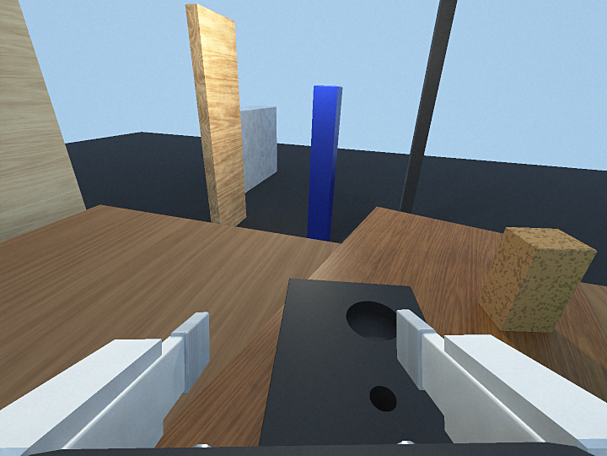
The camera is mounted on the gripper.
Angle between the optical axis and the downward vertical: 64 deg
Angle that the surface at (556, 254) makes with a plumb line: 1 deg
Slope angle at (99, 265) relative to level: 0 deg
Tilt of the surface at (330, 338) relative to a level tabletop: 0 deg
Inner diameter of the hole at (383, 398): 0.014 m
